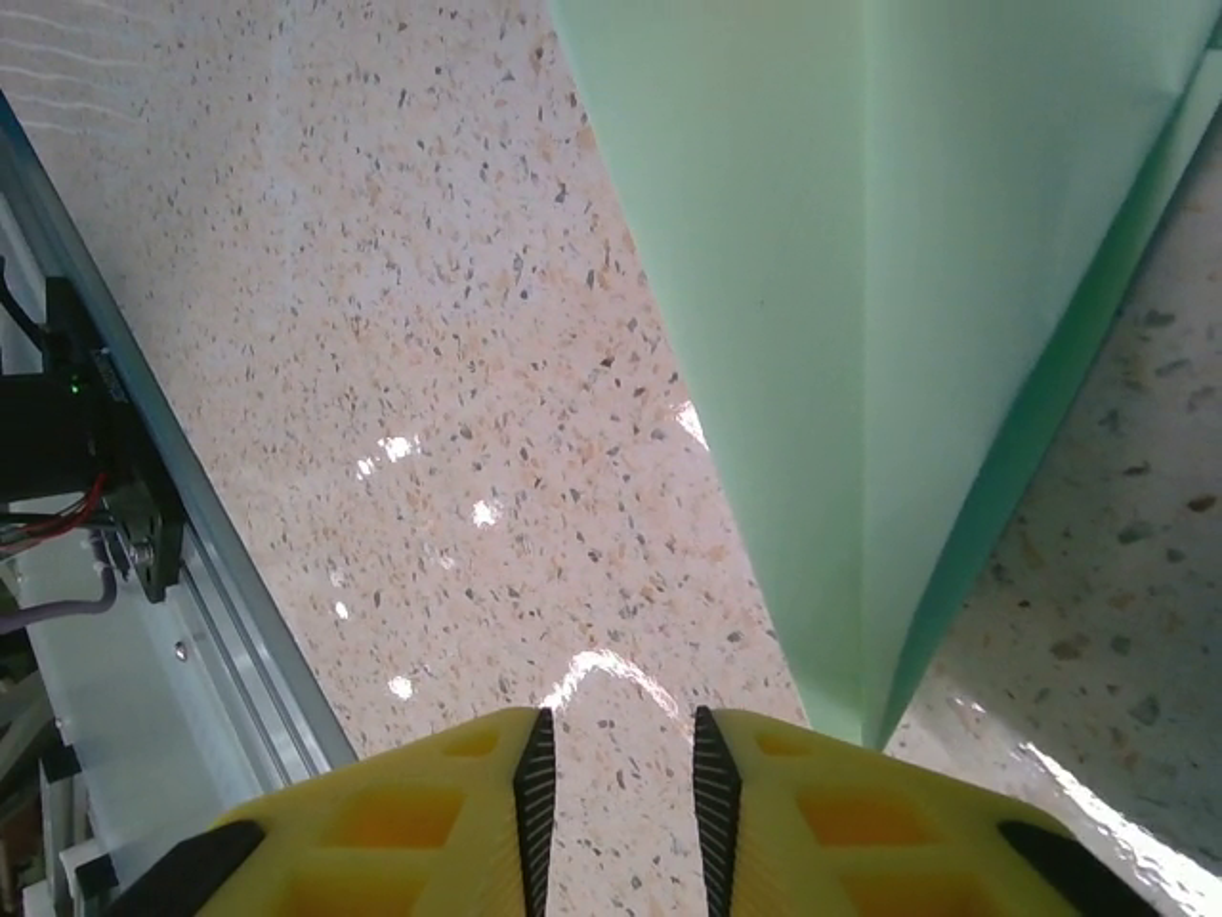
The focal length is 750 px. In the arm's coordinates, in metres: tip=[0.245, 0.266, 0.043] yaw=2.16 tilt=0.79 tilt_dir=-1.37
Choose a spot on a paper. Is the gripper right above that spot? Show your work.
Paper: at (842, 287)
Spot straight below the gripper: (778, 651)
Error right in the image ≈ 0.008 m
Error up in the image ≈ 0.056 m
Image right, in the arm's axes = (cos(yaw), sin(yaw)) = (cos(2.16), sin(2.16)) = (-0.556, 0.831)
Image up, in the arm's axes = (-sin(yaw), cos(yaw)) = (-0.831, -0.556)
Move = error right × image right + error up × image up = 0.008 × (-0.556, 0.831) + 0.056 × (-0.831, -0.556) = (-0.051, -0.024) m
Goal = tip + move = (0.245, 0.266) + (-0.051, -0.024) = (0.194, 0.242) m
Distance to move = √((-0.051)² + (-0.024)²) = 0.056 m
Lined up (within 0.02 m)? 0.056 ≥ 0.02, so no
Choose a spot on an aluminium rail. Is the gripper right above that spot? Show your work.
Aluminium rail: at (241, 616)
Spot straight below the gripper: (778, 651)
Error right in the image ≈ -0.256 m
Error up in the image ≈ -0.065 m (measured parallel to the ground, though from here the point appears above the landing spot)
Image right, in the arm's axes = (cos(yaw), sin(yaw)) = (cos(2.16), sin(2.16)) = (-0.556, 0.831)
Image up, in the arm's axes = (-sin(yaw), cos(yaw)) = (-0.831, -0.556)
Move = error right × image right + error up × image up = -0.256 × (-0.556, 0.831) + (-0.065) × (-0.831, -0.556) = (0.196, -0.177) m
Goal = tip + move = (0.245, 0.266) + (0.196, -0.177) = (0.441, 0.089) m
Distance to move = √(0.196² + (-0.177)²) = 0.264 m
Lined up (within 0.02 m)? 0.264 ≥ 0.02, so no
